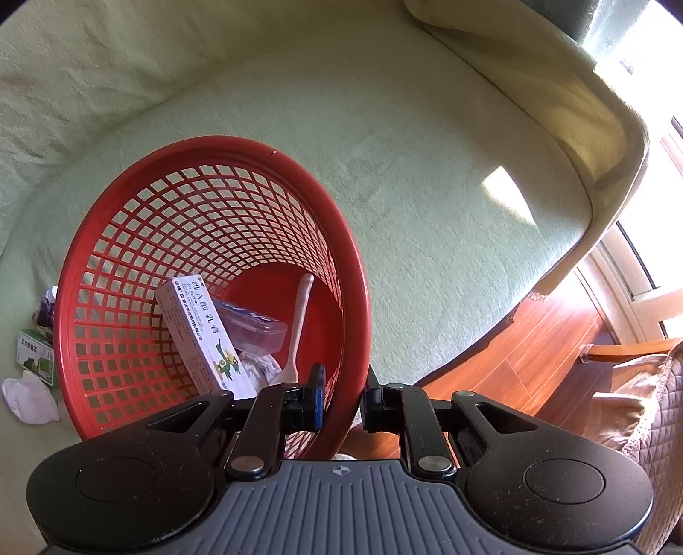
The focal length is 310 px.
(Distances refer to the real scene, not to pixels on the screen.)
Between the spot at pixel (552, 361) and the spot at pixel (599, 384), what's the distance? 227 mm
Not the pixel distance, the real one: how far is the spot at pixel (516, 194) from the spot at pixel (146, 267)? 433 mm
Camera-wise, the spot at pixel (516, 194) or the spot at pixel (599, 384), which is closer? The spot at pixel (516, 194)
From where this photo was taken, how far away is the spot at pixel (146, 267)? 190 mm
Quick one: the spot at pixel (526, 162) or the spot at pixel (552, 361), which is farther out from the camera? The spot at pixel (552, 361)
